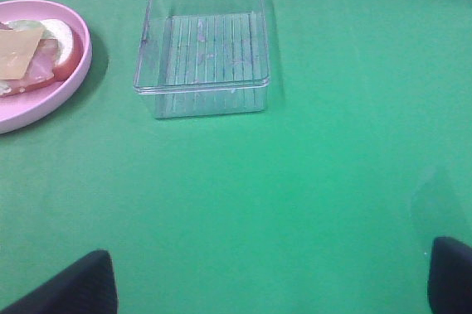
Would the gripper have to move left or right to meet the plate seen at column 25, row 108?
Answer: Hmm, left.
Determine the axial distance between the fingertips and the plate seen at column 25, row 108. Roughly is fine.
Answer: 339 mm along the approach axis.
